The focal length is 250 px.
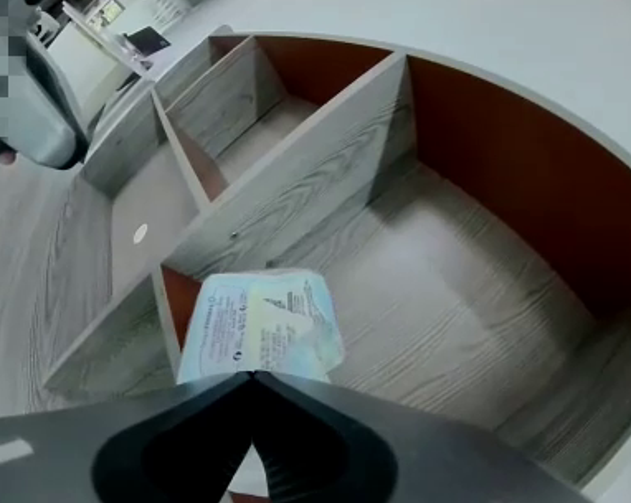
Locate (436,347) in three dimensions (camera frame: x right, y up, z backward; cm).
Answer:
(10.5, -8.0, -20.3)

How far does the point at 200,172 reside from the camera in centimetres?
24.1

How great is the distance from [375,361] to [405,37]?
53.4cm

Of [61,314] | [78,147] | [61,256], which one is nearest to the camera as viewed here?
[78,147]

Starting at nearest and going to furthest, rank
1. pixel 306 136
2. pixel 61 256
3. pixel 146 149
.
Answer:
pixel 306 136
pixel 61 256
pixel 146 149

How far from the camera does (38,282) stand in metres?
0.250

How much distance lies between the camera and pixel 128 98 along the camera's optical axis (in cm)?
131.1

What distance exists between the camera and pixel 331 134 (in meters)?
0.187

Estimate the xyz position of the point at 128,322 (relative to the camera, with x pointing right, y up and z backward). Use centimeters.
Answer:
(-18.1, -7.2, -19.5)

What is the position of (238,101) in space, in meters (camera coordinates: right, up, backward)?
(-0.127, 0.272, -0.391)

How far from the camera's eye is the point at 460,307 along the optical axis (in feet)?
0.687

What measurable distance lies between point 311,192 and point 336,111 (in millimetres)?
71

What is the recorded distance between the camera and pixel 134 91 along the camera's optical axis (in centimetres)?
130.2

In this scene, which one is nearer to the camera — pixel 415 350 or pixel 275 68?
pixel 415 350

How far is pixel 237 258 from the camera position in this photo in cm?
22.0

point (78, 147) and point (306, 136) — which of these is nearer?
point (78, 147)

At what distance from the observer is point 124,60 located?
0.718 metres

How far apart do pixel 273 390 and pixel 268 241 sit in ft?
0.504

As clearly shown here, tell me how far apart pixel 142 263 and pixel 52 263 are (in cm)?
17.8

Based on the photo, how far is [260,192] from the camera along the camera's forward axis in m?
0.187

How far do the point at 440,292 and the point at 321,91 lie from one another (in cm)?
31.1

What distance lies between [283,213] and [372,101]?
4.73 inches
